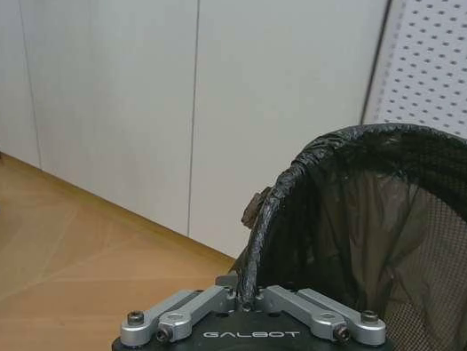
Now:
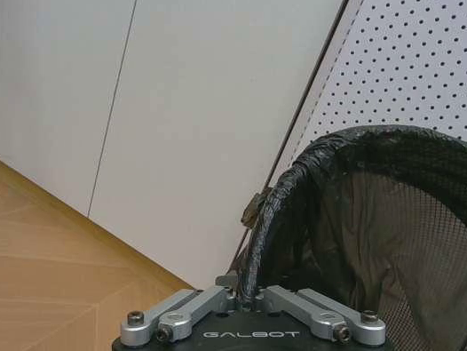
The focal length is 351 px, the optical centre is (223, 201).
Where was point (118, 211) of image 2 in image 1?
[213, 226]
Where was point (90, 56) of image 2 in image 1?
[165, 93]
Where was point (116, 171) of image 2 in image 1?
[205, 189]
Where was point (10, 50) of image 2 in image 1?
[102, 106]
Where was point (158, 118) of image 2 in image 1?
[234, 132]
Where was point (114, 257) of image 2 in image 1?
[217, 269]
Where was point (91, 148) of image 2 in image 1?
[181, 173]
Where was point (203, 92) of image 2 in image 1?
[271, 98]
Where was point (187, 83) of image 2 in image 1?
[254, 94]
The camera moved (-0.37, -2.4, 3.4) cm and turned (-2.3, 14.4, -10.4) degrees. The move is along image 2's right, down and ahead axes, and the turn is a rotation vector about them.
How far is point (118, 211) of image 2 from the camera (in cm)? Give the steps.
Same point in image 1: (213, 226)
Lens distortion: small
Corrected for the turn = (213, 226) rotated by (2.3, -14.4, 10.4) degrees = (119, 202)
Shift in y = 202 - 211 = -9 px, too small to triangulate
Depth by eye: about 85.6 cm
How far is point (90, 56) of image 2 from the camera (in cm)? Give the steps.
Same point in image 1: (165, 93)
Lens distortion: small
Corrected for the turn = (165, 93) rotated by (2.3, -14.4, 10.4) degrees = (92, 51)
Shift in y = 51 - 56 = -5 px, too small to triangulate
Depth by eye: about 79.2 cm
